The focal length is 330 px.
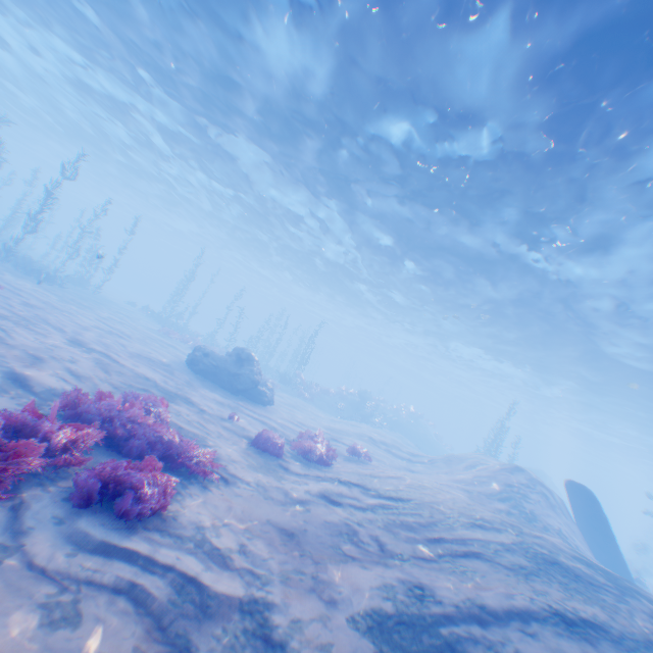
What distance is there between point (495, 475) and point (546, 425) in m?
53.7

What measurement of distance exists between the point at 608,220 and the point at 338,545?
1429 cm

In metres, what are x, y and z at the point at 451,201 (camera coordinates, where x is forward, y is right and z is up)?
(15.19, 5.81, 5.81)

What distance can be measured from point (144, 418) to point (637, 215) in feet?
53.3

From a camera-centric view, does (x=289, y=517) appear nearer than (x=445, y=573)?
No

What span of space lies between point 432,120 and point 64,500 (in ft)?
46.5

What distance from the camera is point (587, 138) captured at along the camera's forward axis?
9.76 metres

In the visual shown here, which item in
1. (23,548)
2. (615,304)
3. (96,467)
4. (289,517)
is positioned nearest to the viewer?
(23,548)

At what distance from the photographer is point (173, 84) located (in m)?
17.1

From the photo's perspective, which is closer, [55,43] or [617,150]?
[617,150]

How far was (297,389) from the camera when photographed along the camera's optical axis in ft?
103

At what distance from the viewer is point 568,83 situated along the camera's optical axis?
343 inches

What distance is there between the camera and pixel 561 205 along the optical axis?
1244 cm

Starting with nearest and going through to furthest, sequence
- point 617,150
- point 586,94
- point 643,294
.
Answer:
1. point 586,94
2. point 617,150
3. point 643,294

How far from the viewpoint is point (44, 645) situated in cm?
257

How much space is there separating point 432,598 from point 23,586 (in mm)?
4794

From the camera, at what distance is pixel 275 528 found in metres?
5.76

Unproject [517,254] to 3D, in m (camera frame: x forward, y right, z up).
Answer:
(16.45, 9.64, 3.62)

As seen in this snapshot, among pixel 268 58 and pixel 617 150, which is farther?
pixel 268 58

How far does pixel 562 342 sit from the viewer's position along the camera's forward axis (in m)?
23.1

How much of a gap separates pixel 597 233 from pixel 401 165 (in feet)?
27.2

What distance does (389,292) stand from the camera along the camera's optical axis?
31.1m

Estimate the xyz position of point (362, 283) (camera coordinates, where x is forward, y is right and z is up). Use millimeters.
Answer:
(32375, 3592, 4300)
